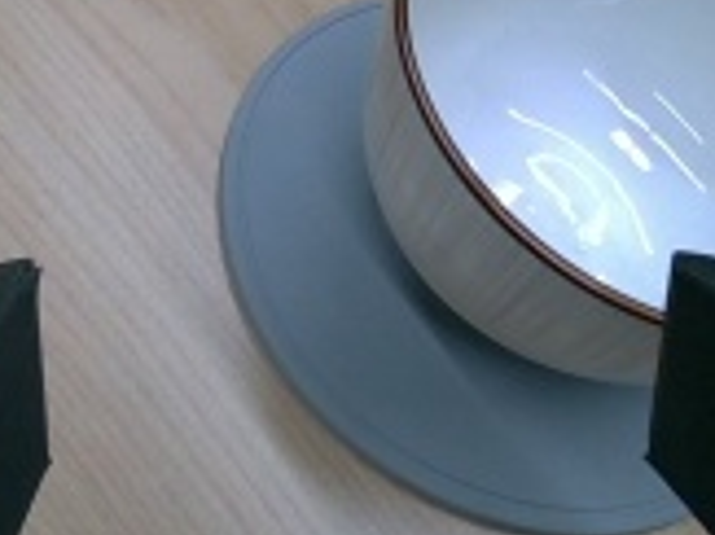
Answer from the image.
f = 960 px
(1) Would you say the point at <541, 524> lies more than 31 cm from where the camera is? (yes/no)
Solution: No.
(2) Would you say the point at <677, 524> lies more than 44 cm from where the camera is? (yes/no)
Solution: No.
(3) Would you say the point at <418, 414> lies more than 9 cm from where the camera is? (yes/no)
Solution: Yes.
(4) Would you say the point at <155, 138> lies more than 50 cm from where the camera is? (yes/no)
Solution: No.
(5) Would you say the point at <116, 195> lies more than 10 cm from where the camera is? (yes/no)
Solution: Yes.
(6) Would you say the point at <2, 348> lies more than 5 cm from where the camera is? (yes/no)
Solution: Yes.
